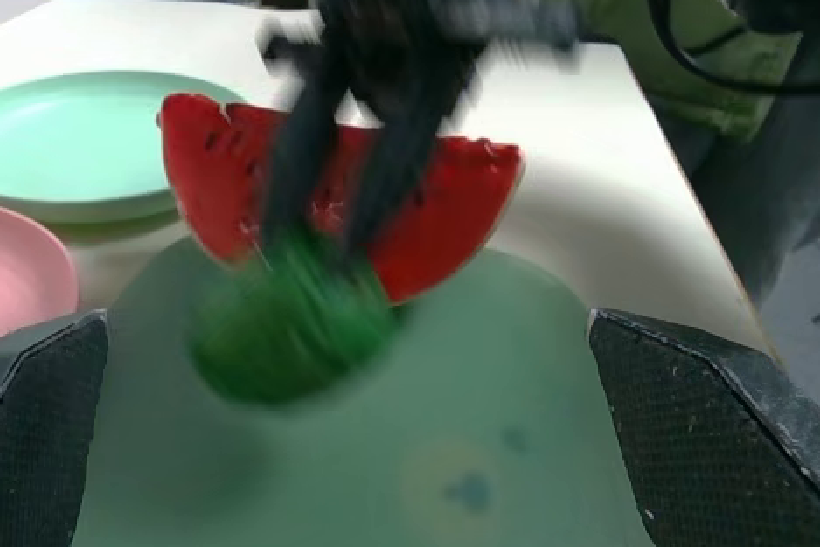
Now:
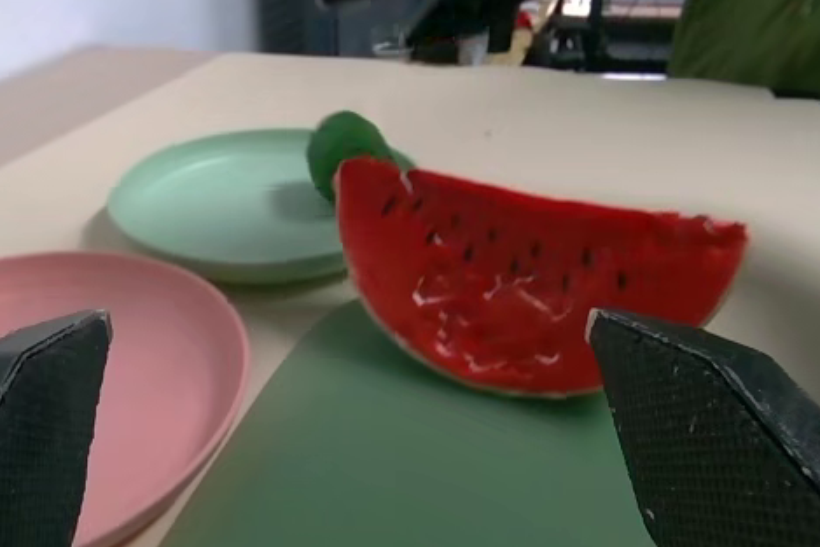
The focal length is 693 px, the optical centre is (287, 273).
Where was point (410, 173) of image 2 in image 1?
[228, 107]
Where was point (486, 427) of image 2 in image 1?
hidden
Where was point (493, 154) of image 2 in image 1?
hidden
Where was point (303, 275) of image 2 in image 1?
[137, 212]
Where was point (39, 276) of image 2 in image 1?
out of view
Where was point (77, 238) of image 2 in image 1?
out of view
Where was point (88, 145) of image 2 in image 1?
out of view
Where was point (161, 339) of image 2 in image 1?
out of view
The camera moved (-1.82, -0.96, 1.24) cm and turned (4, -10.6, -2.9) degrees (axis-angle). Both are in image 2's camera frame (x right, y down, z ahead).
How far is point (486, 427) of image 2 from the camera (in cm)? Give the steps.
Same point in image 1: hidden, so can't triangulate
Depth by eye: about 27.6 cm
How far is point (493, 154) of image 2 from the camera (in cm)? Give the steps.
Same point in image 1: hidden, so can't triangulate
Depth by eye: about 51.6 cm
